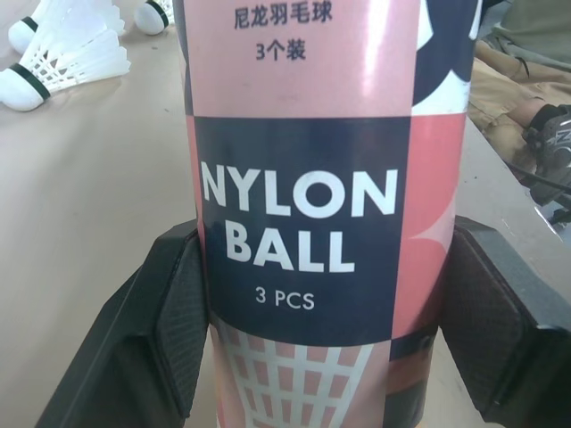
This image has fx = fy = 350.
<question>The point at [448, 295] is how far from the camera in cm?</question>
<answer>7.6 centimeters</answer>
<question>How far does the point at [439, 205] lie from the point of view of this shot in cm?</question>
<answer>6.5 centimeters</answer>
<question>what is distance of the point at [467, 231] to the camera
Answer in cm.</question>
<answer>7.3 centimeters</answer>
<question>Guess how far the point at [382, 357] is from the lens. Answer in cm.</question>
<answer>6.9 centimeters</answer>
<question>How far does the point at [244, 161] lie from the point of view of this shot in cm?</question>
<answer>6.2 centimeters</answer>
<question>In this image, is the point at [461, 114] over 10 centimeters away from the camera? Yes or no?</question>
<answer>no</answer>
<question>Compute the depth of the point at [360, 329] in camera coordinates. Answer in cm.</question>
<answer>6.6 centimeters</answer>
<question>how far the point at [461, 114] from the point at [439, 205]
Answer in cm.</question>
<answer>1.8 centimeters</answer>
